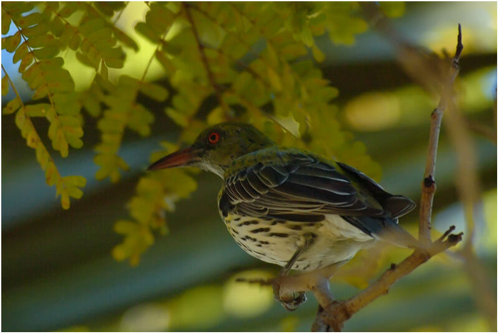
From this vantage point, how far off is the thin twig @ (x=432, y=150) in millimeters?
404 mm.
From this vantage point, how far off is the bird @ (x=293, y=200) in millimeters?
486 mm.
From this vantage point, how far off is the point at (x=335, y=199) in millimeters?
469 mm.
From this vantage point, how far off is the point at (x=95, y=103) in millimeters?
531 mm.
